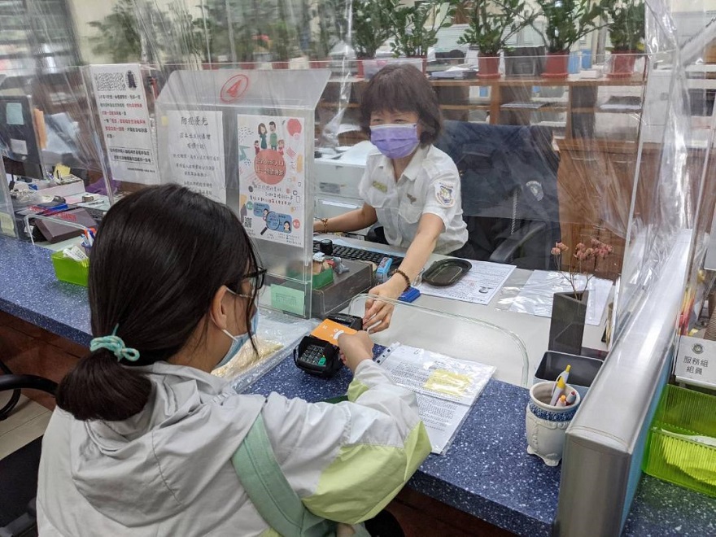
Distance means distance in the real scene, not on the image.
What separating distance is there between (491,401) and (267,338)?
0.54m

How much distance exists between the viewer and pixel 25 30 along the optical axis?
89.2 inches

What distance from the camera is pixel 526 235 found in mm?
2184

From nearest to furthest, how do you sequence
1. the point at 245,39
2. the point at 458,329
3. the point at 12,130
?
the point at 458,329 → the point at 245,39 → the point at 12,130

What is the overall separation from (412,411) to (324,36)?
5.35ft

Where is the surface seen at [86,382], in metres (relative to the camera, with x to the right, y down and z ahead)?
(-0.34, 0.14, 0.67)

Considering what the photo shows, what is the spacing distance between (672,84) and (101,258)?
3.59ft

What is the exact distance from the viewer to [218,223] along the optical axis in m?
0.74

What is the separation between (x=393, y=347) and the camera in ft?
3.98

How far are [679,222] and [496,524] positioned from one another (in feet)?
3.85

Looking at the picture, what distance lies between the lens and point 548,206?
2.18 m

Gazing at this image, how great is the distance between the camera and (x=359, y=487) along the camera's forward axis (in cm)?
71

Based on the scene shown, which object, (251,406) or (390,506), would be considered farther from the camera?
(390,506)

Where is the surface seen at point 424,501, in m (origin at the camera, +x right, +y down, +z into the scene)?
(0.13, 0.45, 1.03)

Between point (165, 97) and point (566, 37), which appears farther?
point (566, 37)

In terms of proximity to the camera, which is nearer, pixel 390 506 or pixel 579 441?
pixel 579 441

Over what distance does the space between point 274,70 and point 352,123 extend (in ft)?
3.01

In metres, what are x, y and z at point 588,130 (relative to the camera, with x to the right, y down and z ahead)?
(0.80, -0.48, 1.84)

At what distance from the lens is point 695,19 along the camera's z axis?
4.23ft

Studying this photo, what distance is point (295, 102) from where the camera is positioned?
1.22 m

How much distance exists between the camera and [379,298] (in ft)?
4.33

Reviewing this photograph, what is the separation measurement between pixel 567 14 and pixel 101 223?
5.77 ft

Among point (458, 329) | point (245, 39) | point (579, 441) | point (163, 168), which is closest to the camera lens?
point (579, 441)
